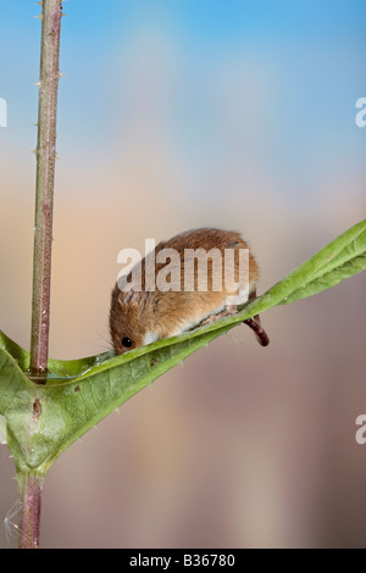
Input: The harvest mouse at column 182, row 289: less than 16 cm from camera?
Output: no
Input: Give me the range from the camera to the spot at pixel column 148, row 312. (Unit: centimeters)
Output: 32.3 cm or so.
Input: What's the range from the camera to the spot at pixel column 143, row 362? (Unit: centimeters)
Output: 23.7 cm, roughly.
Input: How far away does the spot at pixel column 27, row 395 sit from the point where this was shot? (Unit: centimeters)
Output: It's roughly 24.4 cm from the lens.
